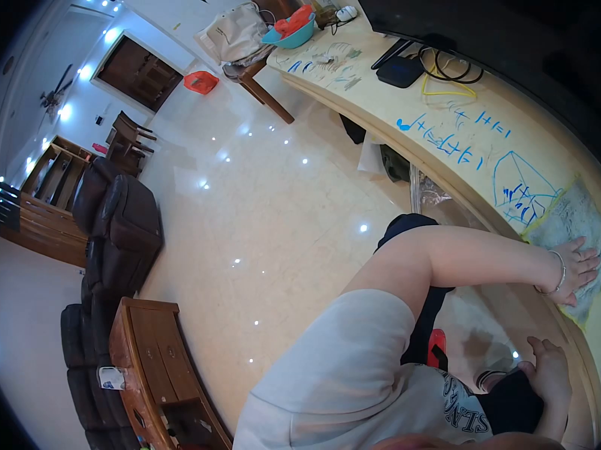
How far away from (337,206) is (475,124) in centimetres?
68.2

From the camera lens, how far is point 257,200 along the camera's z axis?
125.4 cm

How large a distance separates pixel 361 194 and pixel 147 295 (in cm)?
198.1

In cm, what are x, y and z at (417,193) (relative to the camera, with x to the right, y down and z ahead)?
(41.4, -11.3, 74.3)

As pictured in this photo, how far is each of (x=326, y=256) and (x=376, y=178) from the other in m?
0.385

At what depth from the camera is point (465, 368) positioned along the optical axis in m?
0.513

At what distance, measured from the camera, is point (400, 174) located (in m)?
0.788

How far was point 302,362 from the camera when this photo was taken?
0.502 feet

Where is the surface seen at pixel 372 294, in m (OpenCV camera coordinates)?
(0.066, 0.065, 0.201)

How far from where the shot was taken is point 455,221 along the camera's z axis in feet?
2.255

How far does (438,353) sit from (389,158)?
66.5cm

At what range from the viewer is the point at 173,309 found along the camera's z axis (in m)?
1.374

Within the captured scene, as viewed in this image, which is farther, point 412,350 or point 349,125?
point 349,125

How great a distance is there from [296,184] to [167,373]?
1.276m

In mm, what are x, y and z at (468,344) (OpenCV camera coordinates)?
(560, 407, 546)

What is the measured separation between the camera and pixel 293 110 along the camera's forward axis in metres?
1.331

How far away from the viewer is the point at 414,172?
72.2cm

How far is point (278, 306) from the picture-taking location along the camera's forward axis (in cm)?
98.3

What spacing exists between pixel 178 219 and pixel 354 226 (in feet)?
4.876
